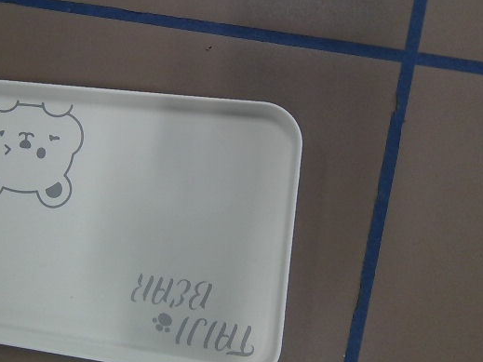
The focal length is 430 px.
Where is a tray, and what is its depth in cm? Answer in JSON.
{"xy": [112, 225], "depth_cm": 36.5}
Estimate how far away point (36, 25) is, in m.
0.38
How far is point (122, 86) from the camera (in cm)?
37.0
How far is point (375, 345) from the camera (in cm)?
33.6
